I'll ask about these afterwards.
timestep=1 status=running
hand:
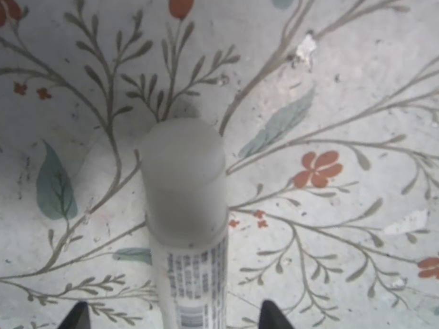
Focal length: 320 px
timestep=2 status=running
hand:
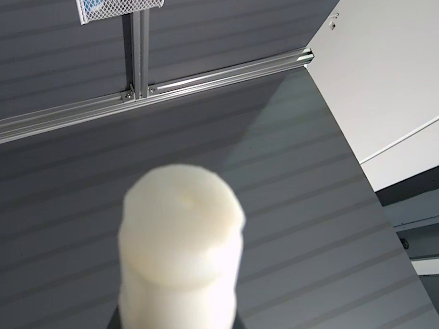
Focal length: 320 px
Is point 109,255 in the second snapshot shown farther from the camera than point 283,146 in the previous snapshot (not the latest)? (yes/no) Yes.
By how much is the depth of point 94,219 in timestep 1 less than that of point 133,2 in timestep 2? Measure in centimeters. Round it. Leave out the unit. 25
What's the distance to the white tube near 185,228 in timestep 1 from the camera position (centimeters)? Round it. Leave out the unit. 9
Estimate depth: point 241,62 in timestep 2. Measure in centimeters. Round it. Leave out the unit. 85
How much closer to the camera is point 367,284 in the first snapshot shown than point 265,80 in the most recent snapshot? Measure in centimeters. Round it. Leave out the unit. 73
